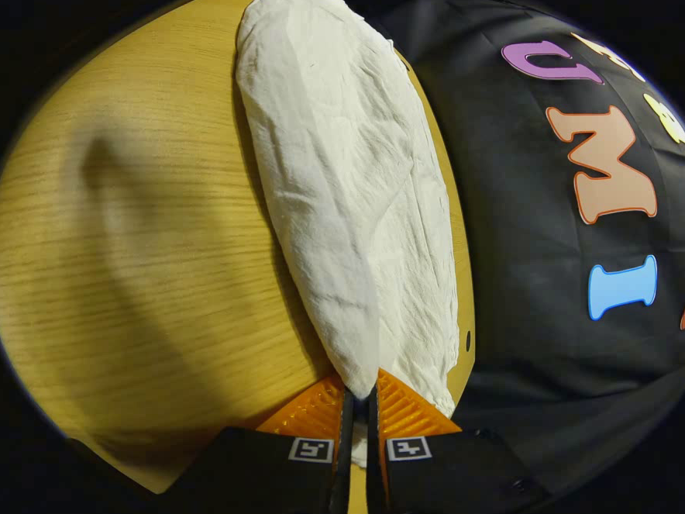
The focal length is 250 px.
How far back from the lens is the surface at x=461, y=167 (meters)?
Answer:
0.639 meters
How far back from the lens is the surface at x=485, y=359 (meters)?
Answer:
0.629 meters
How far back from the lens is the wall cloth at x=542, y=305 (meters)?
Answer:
0.513 meters
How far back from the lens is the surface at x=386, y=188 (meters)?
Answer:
0.179 meters
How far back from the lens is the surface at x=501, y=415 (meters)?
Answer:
0.510 meters
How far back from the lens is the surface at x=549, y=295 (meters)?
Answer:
0.500 meters
